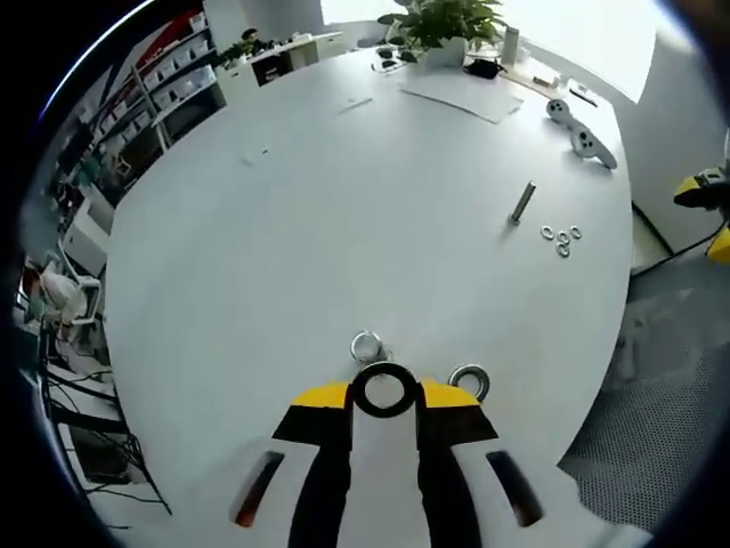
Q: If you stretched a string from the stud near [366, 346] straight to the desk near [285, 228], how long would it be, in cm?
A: 19.4 cm
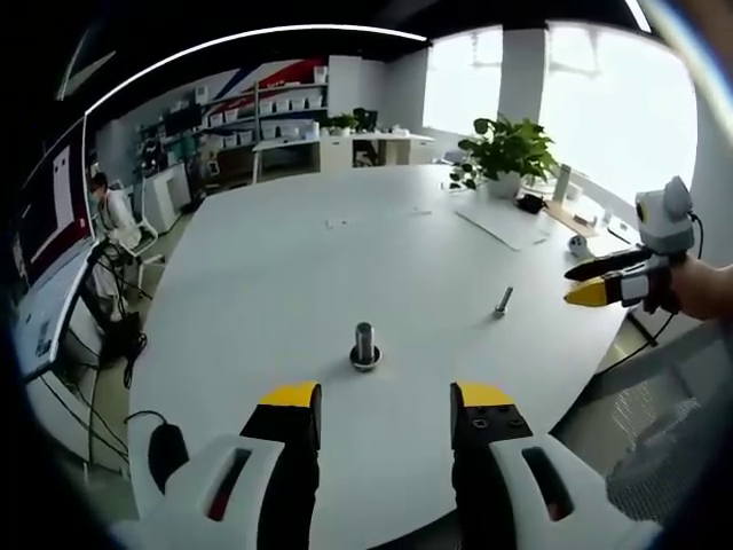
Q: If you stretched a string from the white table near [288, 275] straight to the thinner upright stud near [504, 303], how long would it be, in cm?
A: 37.4 cm
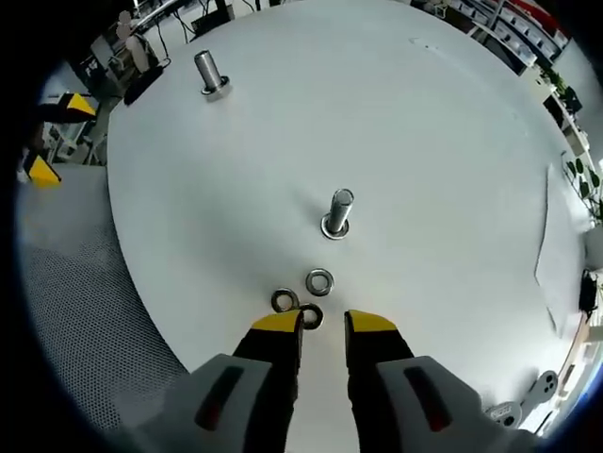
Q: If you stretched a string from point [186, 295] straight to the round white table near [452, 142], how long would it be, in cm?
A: 29.6 cm
